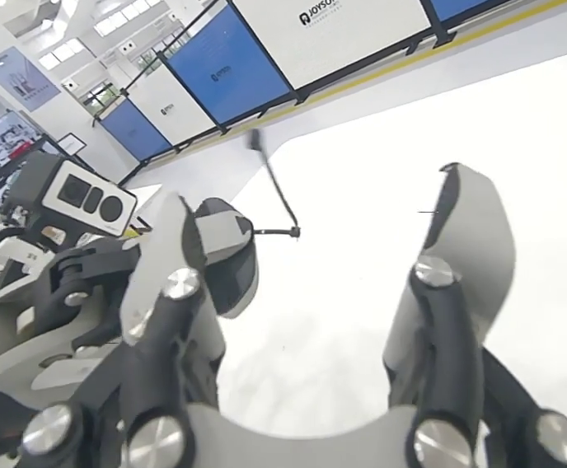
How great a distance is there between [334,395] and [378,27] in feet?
8.45

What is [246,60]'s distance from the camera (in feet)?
9.94

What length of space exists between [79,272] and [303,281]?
0.741ft

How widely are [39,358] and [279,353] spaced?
0.619 feet

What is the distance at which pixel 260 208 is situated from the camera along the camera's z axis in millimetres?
575

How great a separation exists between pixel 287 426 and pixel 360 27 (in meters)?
2.63

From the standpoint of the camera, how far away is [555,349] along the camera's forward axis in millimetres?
197

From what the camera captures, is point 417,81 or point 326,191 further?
point 417,81

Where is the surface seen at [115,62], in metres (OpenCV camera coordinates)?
(-2.727, -2.887, 6.073)

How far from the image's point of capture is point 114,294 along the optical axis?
0.636 ft

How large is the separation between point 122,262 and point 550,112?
1.210ft

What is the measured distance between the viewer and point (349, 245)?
14.67 inches

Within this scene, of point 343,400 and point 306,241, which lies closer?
point 343,400

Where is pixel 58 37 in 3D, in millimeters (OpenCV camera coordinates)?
(-3621, -3233, 5977)

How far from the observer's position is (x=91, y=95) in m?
6.02

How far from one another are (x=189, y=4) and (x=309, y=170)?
6.75m

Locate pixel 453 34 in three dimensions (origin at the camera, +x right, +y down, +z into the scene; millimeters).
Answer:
(1042, -1208, 2038)

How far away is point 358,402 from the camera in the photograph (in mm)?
253

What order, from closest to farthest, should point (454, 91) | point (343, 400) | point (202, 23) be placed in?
point (343, 400), point (454, 91), point (202, 23)

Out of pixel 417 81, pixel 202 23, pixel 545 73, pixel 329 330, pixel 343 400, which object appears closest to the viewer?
pixel 343 400

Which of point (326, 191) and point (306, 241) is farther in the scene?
point (326, 191)

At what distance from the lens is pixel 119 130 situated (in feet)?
16.14

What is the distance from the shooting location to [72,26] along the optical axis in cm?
598.3
